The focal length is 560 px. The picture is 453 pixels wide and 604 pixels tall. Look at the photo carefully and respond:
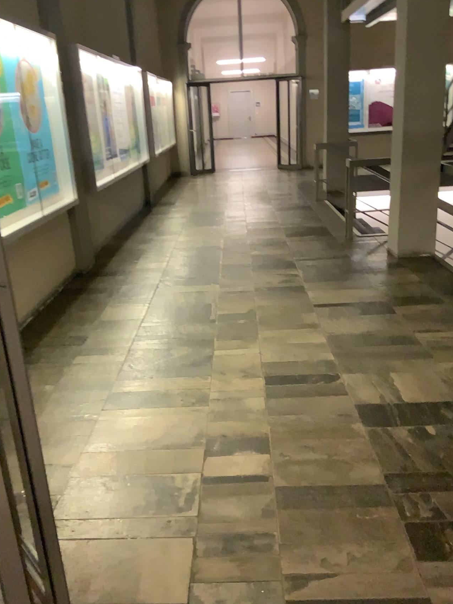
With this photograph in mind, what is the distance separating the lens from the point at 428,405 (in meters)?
2.89

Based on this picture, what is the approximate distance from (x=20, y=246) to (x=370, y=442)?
2966mm

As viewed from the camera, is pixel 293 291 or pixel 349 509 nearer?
pixel 349 509

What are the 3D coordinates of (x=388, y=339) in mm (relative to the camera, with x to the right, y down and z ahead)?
(1066, 245, 3712)

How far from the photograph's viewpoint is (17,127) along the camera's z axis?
4260 mm

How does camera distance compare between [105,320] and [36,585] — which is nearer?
[36,585]

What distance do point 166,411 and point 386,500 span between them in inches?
48.5

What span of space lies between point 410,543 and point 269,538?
0.49 meters

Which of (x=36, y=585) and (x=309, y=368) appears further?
(x=309, y=368)

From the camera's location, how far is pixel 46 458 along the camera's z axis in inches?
103

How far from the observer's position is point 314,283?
4889 millimetres

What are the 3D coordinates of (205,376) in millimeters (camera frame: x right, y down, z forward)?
(-122, 441, 3343)

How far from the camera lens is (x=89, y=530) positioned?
6.96 ft

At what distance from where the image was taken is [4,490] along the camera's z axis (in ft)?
4.82

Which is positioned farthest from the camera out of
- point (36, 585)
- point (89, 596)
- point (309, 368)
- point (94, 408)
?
point (309, 368)

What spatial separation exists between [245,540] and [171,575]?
0.29 meters

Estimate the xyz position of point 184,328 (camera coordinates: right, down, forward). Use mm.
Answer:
(-303, 194, 4086)

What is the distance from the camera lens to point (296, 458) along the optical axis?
250cm

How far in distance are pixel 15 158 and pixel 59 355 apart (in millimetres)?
1598

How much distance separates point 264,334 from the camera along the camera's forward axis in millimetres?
3904

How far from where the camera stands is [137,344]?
386 cm

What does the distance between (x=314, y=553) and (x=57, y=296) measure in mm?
3617

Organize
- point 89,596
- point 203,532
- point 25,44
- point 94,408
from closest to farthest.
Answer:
point 89,596, point 203,532, point 94,408, point 25,44
